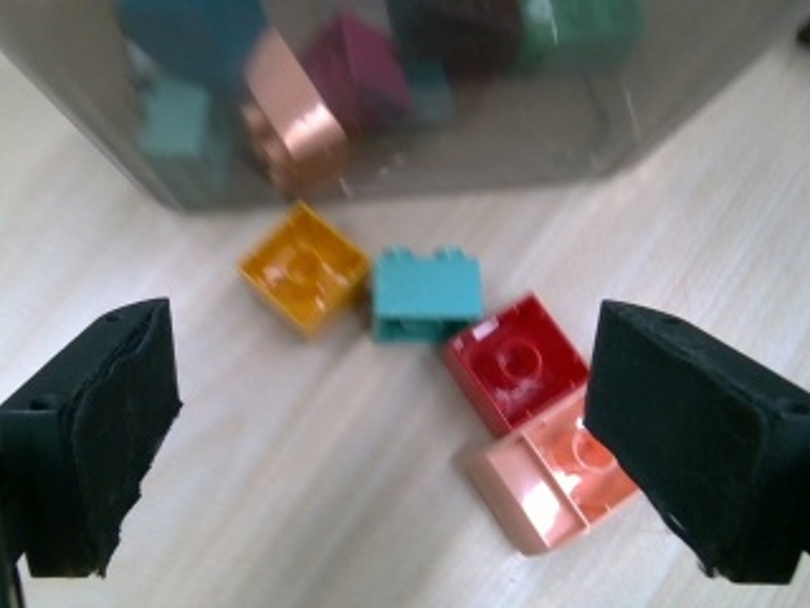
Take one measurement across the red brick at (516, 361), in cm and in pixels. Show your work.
Real span ≈ 3.4 cm
Edge pixels: (467, 394), (563, 332)
Span in pixels = √((563 − 467)² + (394 − 332)²) = 114 px
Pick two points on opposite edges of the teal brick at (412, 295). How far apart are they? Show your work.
Real span ≈ 3.2 cm
Edge pixels: (373, 295), (482, 295)
Span in pixels = 482 − 373 = 109 px
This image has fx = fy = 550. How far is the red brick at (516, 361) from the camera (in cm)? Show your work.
Distance from the camera = focal length × real span / span in pixels = 550 × 3.4 / 114 = 16.4 cm
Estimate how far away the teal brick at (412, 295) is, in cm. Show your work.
Distance from the camera = focal length × real span / span in pixels = 550 × 3.2 / 109 = 16.1 cm
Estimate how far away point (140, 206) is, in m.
0.212
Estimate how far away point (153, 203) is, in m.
0.212
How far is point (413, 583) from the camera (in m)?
0.167
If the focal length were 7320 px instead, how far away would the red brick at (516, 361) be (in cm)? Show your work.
Distance from the camera = focal length × real span / span in pixels = 7320 × 3.4 / 114 = 218.3 cm
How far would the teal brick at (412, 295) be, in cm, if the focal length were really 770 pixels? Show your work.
Distance from the camera = focal length × real span / span in pixels = 770 × 3.2 / 109 = 22.6 cm
